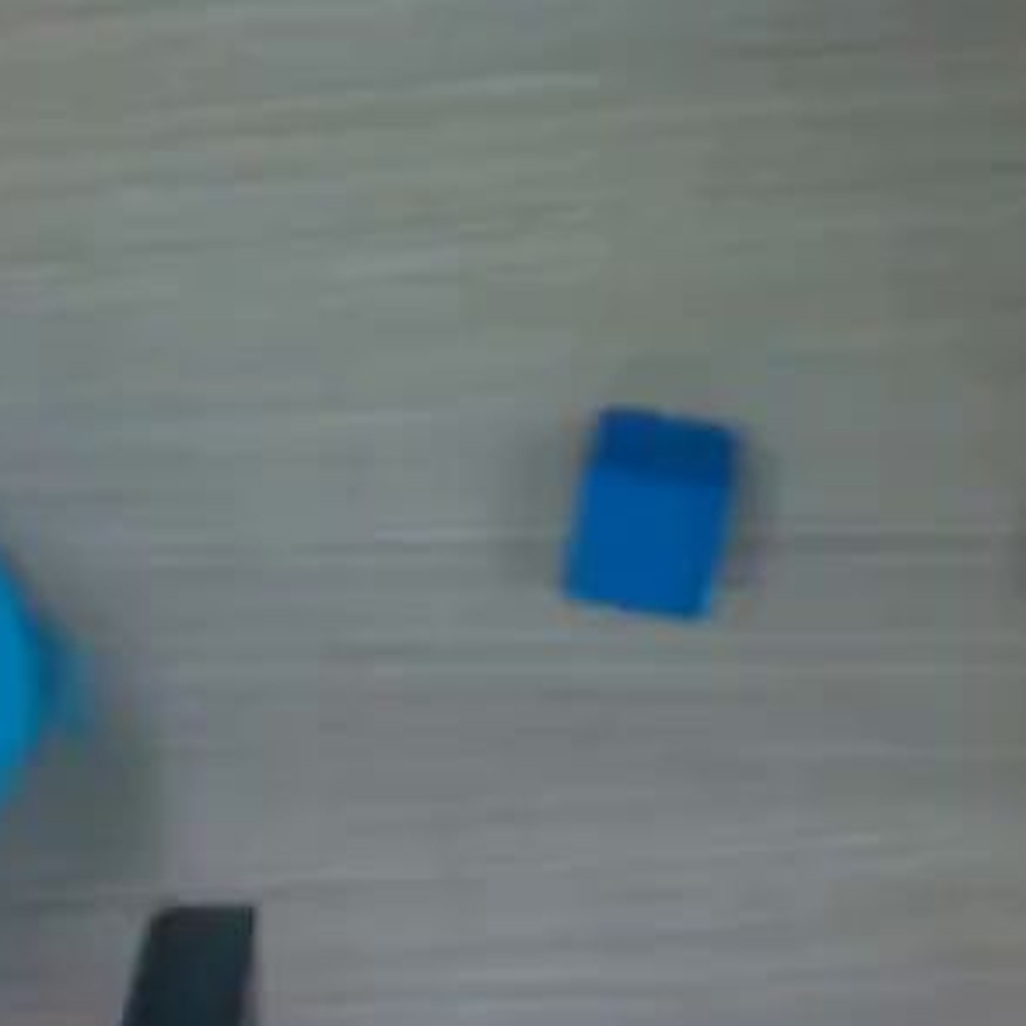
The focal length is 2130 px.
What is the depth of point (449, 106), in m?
0.372
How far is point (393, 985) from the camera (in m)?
0.428
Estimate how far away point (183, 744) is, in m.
0.421
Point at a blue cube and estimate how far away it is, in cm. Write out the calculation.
Pixel: (653, 513)
Endpoints: (634, 607), (671, 419)
Apparent size = √((671 − 634)² + (607 − 419)²) = 192 px
Real size ≈ 3.4 cm
Depth = focal length × real size / apparent size = 2130 × 3.4 / 192 = 37.7 cm
